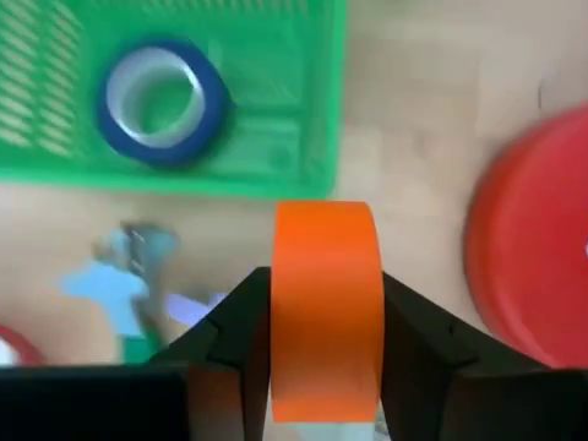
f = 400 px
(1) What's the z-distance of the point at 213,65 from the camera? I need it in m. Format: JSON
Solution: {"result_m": 0.212}
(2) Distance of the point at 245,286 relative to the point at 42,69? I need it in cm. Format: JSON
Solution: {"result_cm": 16.9}
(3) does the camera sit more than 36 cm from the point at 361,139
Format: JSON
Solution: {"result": false}
